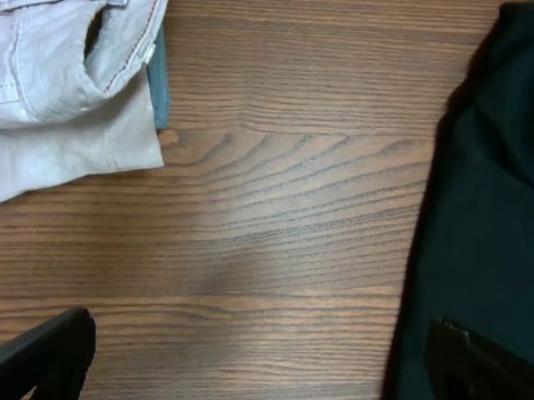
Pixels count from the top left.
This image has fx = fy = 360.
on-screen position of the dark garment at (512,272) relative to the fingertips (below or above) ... above
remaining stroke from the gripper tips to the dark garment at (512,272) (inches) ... 6.5
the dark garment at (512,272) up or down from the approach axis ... down
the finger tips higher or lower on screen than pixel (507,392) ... higher
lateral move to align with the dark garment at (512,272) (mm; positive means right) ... 203
